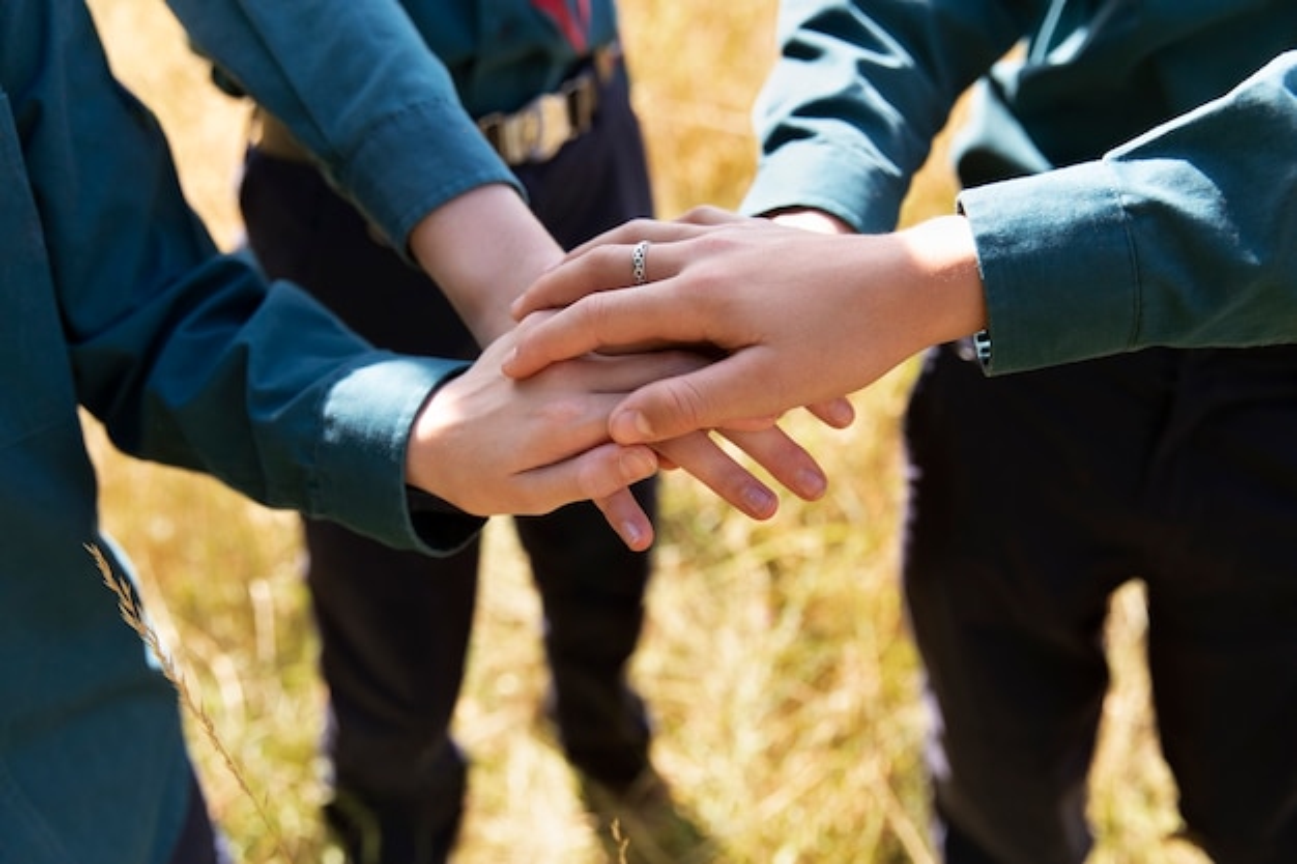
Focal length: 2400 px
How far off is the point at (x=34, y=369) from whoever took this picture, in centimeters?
112.0
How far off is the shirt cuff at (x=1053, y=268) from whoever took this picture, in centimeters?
108.4
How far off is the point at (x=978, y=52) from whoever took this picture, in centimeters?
130.1
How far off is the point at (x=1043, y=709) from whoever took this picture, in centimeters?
138.7
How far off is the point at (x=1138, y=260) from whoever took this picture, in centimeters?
107.8
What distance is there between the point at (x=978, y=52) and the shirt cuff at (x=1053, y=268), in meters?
0.253
